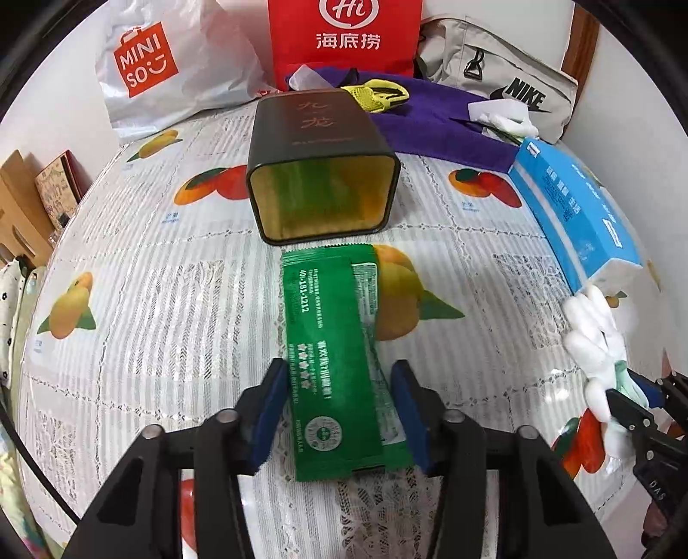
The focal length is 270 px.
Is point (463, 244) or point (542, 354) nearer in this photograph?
point (542, 354)

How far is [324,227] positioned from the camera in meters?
0.157

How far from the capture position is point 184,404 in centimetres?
11.1

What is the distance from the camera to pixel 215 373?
0.121 m

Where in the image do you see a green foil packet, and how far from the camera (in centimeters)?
[339, 357], 11.0 centimeters

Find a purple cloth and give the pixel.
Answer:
(434,120)

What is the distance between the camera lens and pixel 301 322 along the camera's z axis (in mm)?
116

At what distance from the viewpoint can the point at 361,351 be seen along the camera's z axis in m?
0.112

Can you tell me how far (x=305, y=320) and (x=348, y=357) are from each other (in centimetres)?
2.5

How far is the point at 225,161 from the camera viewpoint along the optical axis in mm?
211

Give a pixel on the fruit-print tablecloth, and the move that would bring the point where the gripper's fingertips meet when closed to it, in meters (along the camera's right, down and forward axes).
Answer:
(150,310), offset (-0.120, -0.028, 0.006)

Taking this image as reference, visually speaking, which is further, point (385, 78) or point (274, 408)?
point (385, 78)

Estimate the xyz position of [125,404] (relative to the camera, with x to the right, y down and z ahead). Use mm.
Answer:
(-124, 61, 106)

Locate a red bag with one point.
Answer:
[344,38]

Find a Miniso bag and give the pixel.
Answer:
(163, 64)

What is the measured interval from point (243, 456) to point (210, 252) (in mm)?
135

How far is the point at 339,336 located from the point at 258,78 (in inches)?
16.09

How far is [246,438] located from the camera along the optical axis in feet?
0.222

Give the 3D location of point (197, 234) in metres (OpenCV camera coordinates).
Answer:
(-0.102, -0.046, 0.165)

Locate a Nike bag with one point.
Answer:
(503, 77)

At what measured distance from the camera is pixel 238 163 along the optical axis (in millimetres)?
209

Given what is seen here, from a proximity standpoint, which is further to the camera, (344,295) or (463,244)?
(463,244)

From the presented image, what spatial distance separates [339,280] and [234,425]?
0.079 meters
